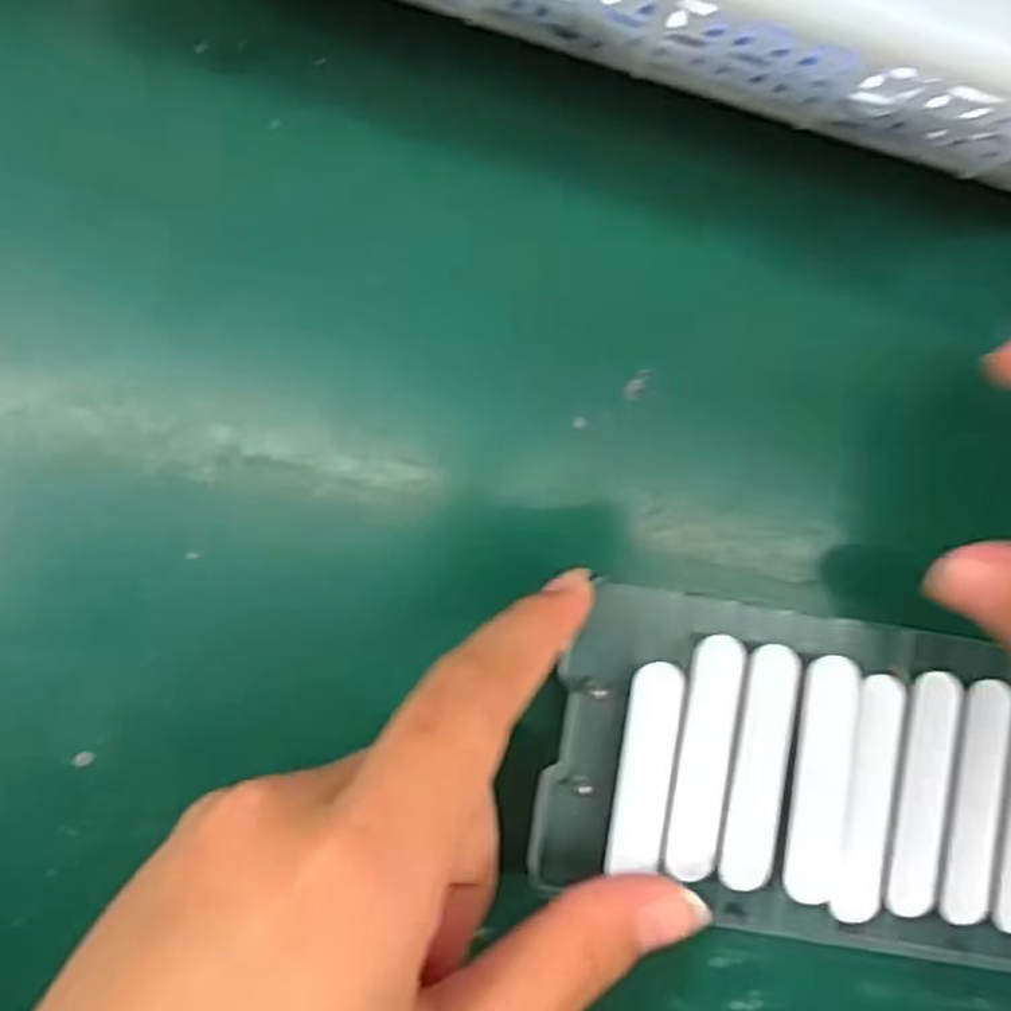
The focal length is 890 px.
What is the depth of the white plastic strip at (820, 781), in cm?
19.0
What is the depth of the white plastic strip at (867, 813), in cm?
19.0
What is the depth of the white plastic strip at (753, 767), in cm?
19.0
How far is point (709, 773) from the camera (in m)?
0.187
